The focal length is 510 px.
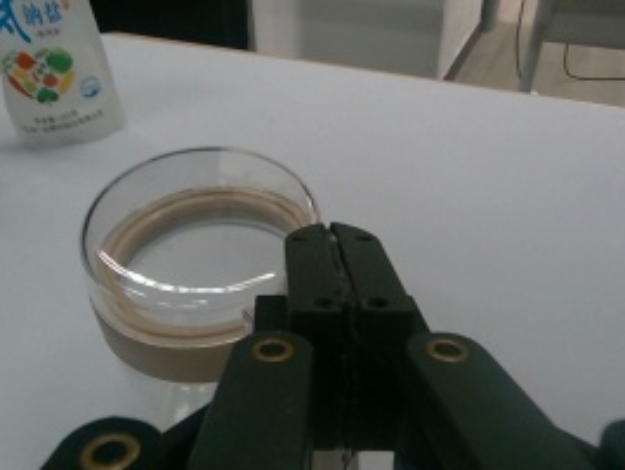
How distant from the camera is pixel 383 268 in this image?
0.10 metres

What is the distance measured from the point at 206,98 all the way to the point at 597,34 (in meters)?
1.52

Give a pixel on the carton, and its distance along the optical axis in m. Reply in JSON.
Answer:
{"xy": [38, 50], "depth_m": 0.370}

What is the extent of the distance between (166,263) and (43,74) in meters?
0.29

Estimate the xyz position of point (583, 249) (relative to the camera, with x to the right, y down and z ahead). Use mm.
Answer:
(157, 8, 305)

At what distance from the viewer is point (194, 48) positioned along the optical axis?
58.9 cm

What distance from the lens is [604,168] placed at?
36.9cm

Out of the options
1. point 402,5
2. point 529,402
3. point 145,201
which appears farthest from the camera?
point 402,5

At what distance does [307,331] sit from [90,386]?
0.650 ft

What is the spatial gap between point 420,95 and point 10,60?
0.34 meters

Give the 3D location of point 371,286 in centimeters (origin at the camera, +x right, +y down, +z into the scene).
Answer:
(1.0, 0.9, 8.9)

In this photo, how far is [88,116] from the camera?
1.357ft

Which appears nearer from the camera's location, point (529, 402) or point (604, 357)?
point (529, 402)

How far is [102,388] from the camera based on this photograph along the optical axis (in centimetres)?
23.9

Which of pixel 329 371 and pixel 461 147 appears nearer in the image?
pixel 329 371

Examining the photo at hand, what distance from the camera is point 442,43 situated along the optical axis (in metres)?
1.76

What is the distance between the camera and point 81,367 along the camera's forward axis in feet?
0.81

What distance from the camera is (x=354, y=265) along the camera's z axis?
97mm
